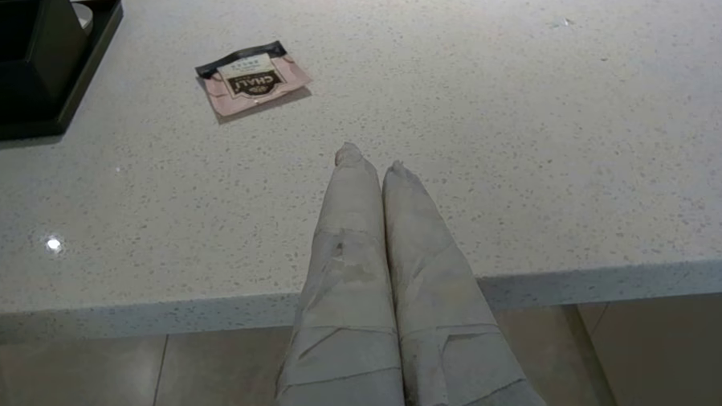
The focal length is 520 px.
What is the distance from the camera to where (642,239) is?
0.35 m

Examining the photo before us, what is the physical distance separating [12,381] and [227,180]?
48.69 inches

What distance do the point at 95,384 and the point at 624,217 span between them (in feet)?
4.22

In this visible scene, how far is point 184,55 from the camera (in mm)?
534

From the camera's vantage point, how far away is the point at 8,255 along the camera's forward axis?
1.166 feet

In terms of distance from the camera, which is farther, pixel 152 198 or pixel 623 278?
pixel 152 198

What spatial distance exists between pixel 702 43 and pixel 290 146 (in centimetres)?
40.2

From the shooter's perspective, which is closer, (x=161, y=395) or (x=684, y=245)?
(x=684, y=245)

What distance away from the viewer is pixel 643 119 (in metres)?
0.43

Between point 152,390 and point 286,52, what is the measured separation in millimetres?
1019

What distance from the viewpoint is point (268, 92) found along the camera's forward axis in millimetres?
473

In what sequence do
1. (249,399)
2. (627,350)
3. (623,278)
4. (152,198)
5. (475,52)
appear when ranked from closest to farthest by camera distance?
1. (623,278)
2. (152,198)
3. (475,52)
4. (627,350)
5. (249,399)

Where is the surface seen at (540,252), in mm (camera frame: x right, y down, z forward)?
(116, 33, 343)

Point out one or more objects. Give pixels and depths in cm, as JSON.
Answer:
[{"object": "sachet", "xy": [251, 76], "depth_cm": 49.1}]

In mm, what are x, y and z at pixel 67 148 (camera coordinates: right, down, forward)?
(-254, -47, 437)

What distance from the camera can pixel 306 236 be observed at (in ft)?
1.17

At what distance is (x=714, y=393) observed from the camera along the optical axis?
0.77m

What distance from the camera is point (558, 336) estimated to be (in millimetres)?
1217
